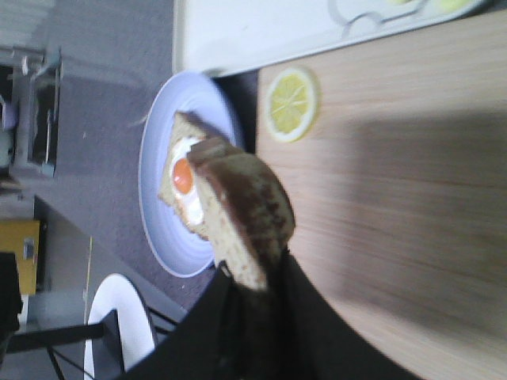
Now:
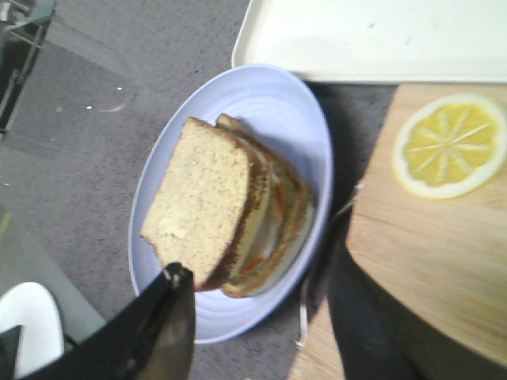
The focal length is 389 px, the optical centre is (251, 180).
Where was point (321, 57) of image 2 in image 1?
[226, 53]
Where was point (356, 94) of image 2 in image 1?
[249, 78]
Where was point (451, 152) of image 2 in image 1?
[290, 108]
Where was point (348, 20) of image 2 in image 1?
[236, 21]
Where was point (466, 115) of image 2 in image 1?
[292, 82]
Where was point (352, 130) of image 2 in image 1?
[253, 103]
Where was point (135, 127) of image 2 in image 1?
[134, 136]
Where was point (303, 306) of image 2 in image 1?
hidden
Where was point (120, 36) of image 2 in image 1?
[108, 63]
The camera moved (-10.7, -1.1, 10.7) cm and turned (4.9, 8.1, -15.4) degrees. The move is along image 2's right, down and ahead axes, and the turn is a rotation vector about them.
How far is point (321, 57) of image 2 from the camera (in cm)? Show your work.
Match in image 1: (226, 53)
Lens distortion: small
Without the rotation = (226, 53) rotated by (-4.9, -8.1, 15.4) degrees = (202, 78)
Shift in x = 202 − 321 = -119 px
Pixels from centre = 202 − 251 = -49 px
Depth = (focal length × move right − pixels from centre × move ahead) / shift = (389 × (-10.7) − (-49) × 10.7) / (-119) = (-4162.3 − (-524.3)) / (-119) = -3638 / (-119) = 30.6 cm
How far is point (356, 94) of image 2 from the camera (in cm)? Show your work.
Match in image 1: (249, 78)
Lens distortion: small
Without the rotation = (249, 78) rotated by (-4.9, -8.1, 15.4) degrees = (217, 108)
Shift in x = 217 − 356 = -139 px
Pixels from centre = 217 − 251 = -34 px
Depth = (focal length × move right − pixels from centre × move ahead) / shift = (389 × (-10.7) − (-34) × 10.7) / (-139) = (-4162.3 − (-363.8)) / (-139) = -3798.5 / (-139) = 27.3 cm
